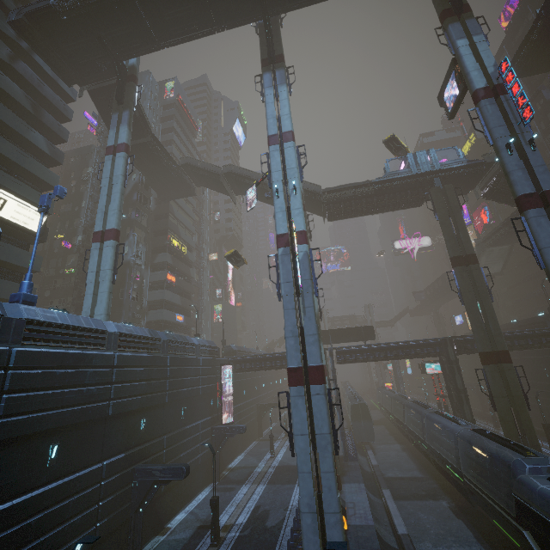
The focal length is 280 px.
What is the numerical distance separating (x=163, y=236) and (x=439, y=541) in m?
45.1

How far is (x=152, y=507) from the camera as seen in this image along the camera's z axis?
1908cm

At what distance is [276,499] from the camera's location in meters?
22.7

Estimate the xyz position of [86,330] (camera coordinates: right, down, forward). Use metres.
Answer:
(-11.06, 3.25, 16.12)

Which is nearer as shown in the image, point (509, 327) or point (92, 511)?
point (92, 511)

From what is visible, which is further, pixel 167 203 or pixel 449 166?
pixel 167 203

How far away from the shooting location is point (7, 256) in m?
22.6

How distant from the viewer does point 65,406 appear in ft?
45.4

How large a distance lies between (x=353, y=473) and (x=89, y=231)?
43.4 metres

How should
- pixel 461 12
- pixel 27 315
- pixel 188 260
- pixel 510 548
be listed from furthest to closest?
pixel 188 260
pixel 461 12
pixel 510 548
pixel 27 315

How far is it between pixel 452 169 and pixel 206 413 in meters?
38.0

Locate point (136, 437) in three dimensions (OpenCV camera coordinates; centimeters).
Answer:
(-932, 1094, 1847)

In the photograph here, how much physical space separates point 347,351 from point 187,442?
765 inches

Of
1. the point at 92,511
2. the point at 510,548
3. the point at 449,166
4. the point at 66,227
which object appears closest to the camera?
the point at 92,511

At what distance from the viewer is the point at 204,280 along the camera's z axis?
62.6 metres

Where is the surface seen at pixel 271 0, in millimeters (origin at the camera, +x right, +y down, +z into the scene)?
(-268, -24477, 24516)

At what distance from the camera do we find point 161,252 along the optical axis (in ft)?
143

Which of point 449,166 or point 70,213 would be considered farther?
point 70,213

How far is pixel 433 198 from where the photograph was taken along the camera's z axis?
1149 inches

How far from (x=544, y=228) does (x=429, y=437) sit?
870 inches

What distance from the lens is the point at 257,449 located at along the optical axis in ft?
123

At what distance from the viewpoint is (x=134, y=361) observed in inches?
747

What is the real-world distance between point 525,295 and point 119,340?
68.0 metres
